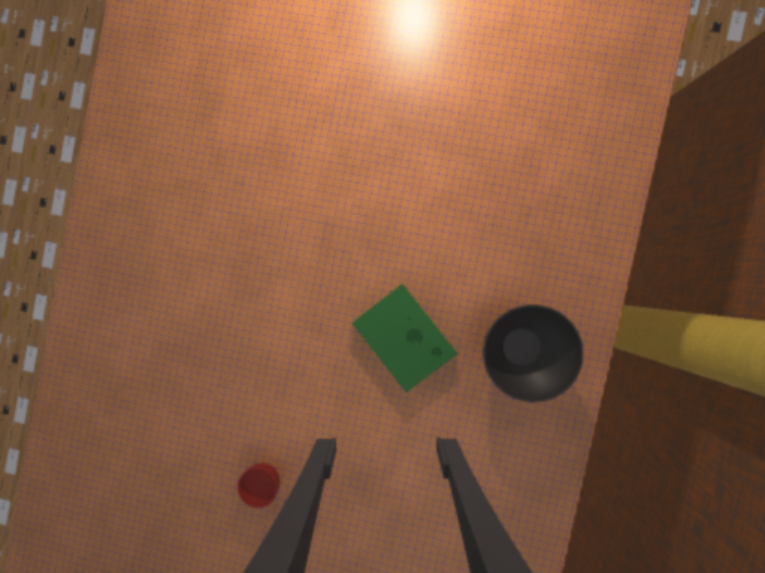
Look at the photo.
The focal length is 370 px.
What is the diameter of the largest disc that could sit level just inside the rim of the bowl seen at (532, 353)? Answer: roughly 4.0 inches
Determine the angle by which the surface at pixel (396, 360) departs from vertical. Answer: roughly 90 degrees
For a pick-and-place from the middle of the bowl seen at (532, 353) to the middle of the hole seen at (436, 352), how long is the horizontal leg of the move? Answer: roughly 4.0 inches
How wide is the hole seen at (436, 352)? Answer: roughly 0.5 inches
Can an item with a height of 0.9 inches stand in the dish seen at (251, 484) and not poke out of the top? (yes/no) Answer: no
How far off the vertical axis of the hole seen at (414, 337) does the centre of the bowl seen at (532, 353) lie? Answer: roughly 5.0 inches
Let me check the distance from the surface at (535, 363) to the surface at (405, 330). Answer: roughly 6.2 inches
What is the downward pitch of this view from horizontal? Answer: roughly 86 degrees
